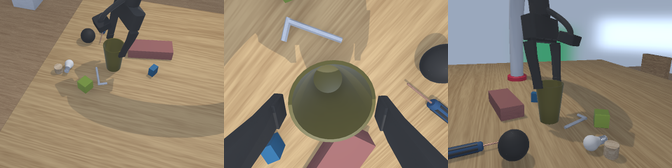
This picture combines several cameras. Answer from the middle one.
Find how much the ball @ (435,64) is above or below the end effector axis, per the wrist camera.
1.6 cm up
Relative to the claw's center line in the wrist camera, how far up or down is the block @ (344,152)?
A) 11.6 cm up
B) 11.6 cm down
B
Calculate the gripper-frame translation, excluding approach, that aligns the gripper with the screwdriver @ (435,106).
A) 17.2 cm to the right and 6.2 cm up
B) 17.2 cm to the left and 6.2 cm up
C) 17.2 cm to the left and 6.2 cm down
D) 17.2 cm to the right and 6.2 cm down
D
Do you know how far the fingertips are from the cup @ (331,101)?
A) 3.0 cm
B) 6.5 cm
B
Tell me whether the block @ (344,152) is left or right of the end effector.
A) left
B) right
B
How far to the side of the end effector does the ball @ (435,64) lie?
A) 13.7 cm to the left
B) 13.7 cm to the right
B
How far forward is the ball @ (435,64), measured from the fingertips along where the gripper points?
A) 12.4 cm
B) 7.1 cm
B
